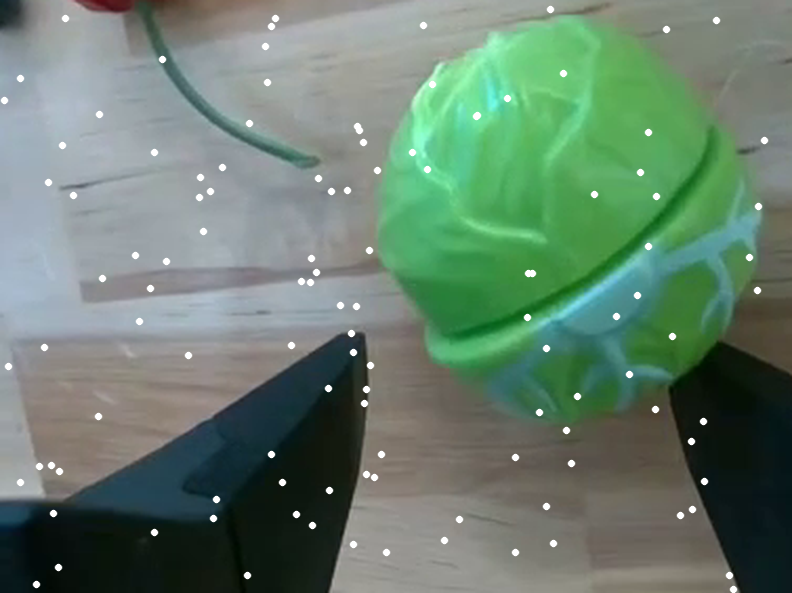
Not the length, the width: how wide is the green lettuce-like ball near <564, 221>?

4.3 cm

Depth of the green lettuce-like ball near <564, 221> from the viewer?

7.5 cm

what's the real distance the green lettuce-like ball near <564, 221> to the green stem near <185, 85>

8.3 cm

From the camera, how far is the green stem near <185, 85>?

12.4 cm

